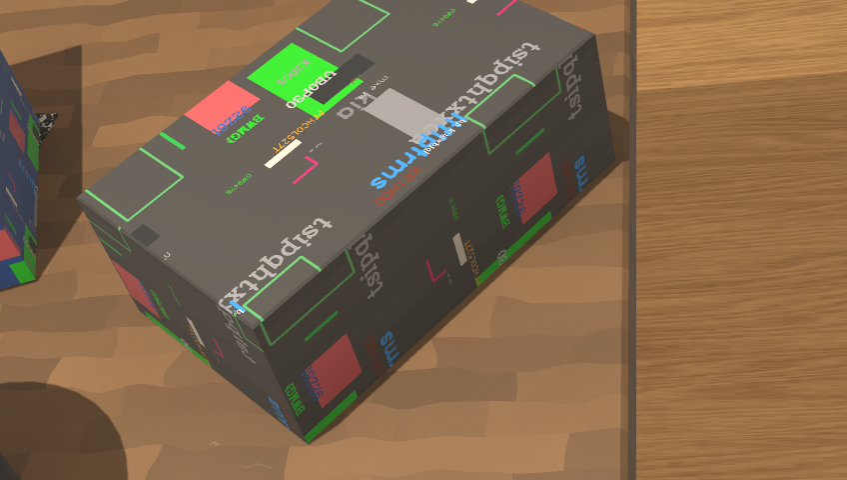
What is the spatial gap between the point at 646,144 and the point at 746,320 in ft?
0.88

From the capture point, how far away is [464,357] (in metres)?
0.47

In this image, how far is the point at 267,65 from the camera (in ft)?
1.62

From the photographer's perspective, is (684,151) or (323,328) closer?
(323,328)

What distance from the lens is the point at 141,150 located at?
1.570 feet

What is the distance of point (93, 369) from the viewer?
19.64 inches

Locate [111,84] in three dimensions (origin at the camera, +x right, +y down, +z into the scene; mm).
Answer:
(-133, -66, 608)

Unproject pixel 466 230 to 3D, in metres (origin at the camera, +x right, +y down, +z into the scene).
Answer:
(0.014, -0.003, 0.467)

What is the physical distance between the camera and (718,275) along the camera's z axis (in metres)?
1.41

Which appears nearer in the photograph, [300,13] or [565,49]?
[565,49]

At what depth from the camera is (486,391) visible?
1.496 ft

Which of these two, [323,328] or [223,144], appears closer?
[323,328]

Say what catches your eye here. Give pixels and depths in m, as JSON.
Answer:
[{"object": "box", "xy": [353, 190], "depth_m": 0.443}]

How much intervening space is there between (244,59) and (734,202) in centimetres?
95.4

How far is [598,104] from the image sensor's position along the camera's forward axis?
490 millimetres

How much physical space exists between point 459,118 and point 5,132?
0.20 meters

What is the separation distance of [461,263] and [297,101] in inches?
3.05

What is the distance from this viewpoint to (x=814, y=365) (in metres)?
1.31
